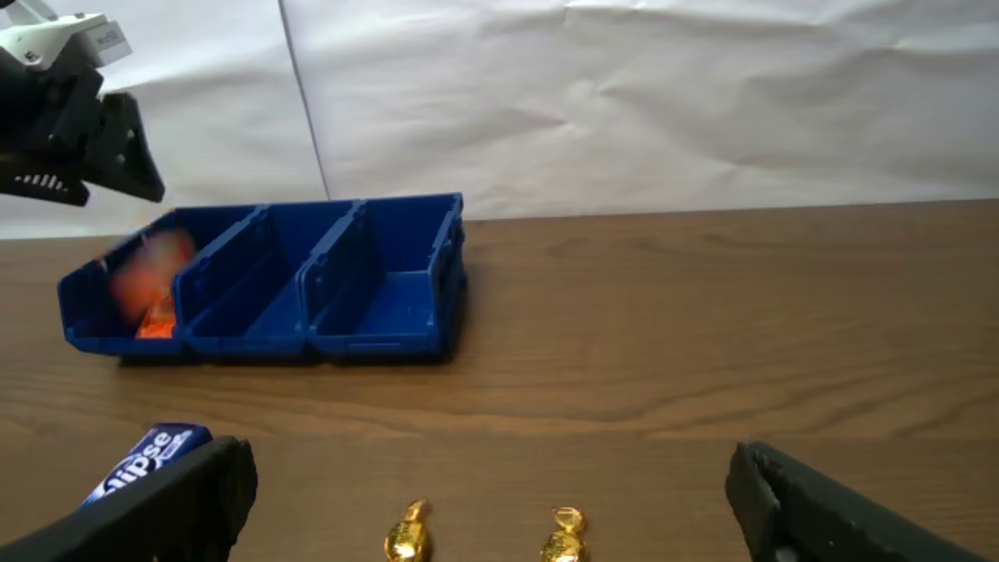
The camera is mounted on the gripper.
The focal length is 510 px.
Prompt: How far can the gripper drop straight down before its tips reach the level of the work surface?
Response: 17.0 centimetres

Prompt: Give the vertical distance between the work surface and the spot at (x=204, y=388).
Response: 0.0 centimetres

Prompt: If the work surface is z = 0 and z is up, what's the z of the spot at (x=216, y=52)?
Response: 20.9 centimetres

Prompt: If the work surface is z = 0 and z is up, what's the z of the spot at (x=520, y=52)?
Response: 18.4 centimetres

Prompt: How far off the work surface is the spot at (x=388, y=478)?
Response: 0.0 centimetres

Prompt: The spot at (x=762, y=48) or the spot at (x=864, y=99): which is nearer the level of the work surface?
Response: the spot at (x=864, y=99)

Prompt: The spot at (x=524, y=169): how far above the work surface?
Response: 6.2 centimetres

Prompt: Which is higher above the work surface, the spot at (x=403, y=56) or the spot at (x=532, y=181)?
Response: the spot at (x=403, y=56)

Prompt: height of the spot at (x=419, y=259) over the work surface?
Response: 1.8 centimetres

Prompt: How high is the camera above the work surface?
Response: 24.6 centimetres

